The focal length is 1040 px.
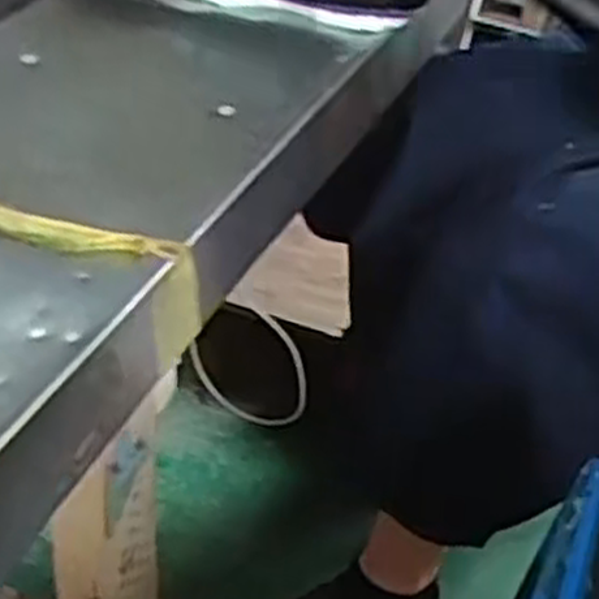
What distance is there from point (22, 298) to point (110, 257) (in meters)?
0.048

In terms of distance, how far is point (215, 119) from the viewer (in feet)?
2.059

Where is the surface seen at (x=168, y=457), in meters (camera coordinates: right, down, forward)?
(-0.171, 0.207, 1.357)

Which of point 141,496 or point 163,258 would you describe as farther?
point 141,496

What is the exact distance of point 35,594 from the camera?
1.068m

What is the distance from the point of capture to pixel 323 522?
4.231 ft

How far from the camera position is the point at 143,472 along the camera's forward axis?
0.843 metres

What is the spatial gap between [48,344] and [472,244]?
0.491 metres

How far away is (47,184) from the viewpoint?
2.223 feet

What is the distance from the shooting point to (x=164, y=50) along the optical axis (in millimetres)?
775

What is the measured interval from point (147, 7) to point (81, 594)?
0.463m

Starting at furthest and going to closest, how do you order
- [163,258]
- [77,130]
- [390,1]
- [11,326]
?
[390,1] > [77,130] > [163,258] > [11,326]

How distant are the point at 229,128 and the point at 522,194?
305 mm

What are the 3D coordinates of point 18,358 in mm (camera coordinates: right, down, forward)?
(-112, 24, 419)

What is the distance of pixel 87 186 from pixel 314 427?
2.478ft

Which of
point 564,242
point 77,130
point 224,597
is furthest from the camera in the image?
point 224,597

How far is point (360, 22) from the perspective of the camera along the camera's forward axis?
0.735 metres

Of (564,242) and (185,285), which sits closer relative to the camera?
(185,285)

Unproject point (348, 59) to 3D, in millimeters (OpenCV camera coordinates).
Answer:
(32, -156, 700)

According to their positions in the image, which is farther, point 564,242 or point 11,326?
point 564,242

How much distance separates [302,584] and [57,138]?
75.9 cm

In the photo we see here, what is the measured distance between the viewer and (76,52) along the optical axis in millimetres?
659

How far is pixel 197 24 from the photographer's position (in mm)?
765
